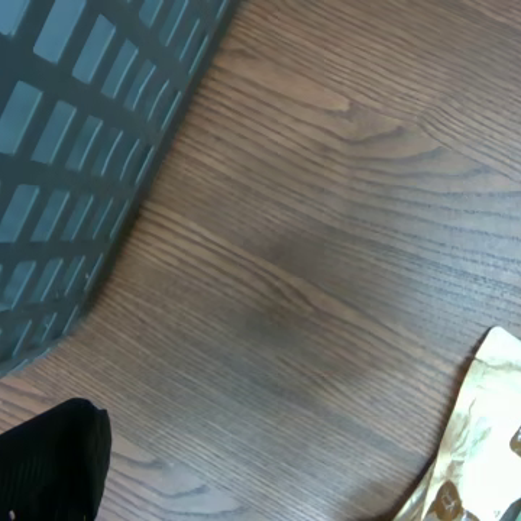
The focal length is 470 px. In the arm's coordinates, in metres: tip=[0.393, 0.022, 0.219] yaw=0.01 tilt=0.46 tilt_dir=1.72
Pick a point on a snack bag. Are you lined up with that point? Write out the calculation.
Snack bag: at (492, 465)
Going straight down, the gripper lands at: (347, 312)
Error right in the picture ≈ 0.094 m
Error up in the picture ≈ -0.094 m
Picture right, in the arm's axes = (cos(yaw), sin(yaw)) = (cos(0.01), sin(0.01)) = (1.000, 0.010)
Picture up, in the arm's axes = (-sin(yaw), cos(yaw)) = (-0.010, 1.000)
Move = error right × picture right + error up × picture up = 0.094 × (1.000, 0.010) + (-0.094) × (-0.010, 1.000) = (0.095, -0.093) m
New position = tip + move = (0.393, 0.022) + (0.095, -0.093) = (0.488, -0.071) m
Length of the move = √(0.095² + (-0.093)²) = 0.133 m
Lined up (within 0.02 m)? 0.133 ≥ 0.02, so no
